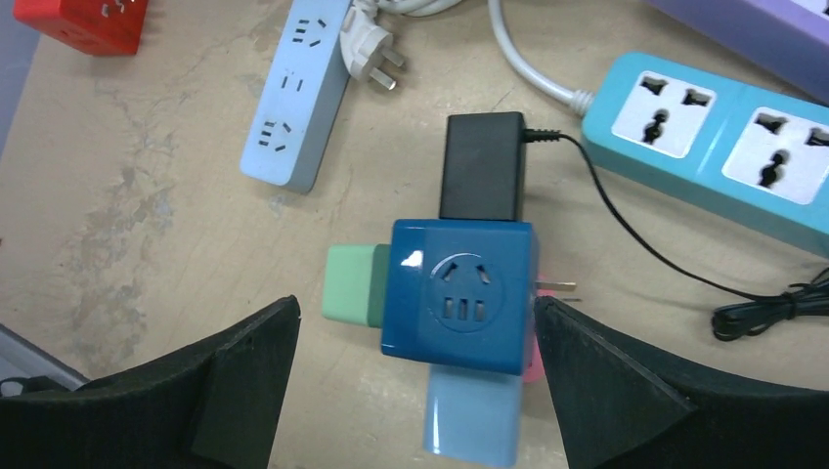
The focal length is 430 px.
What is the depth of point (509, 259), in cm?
16.1
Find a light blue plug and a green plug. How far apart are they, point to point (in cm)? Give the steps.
Light blue plug: at (471, 415), depth ≈ 18.2 cm
Green plug: at (350, 284), depth ≈ 21.5 cm
Gap in the image plane ≈ 7.8 cm
Depth gap = 21.5 − 18.2 = 3.3 cm
Total distance = √(gap in the image plane² + depth gap²) = √(7.8² + 3.3²) = 8.5 cm
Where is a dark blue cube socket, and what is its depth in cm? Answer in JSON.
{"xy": [460, 298], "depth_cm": 16.4}
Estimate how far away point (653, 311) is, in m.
0.211
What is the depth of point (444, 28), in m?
0.268
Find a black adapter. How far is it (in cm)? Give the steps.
Location: (481, 167)
Opposite edges: (444, 162), (524, 168)
Size in the image = √((524 − 444)² + (168 − 162)²) = 80 px
True size ≈ 3.5 cm
Depth = focal length × true size / size in the image = 430 × 3.5 / 80 = 18.8 cm
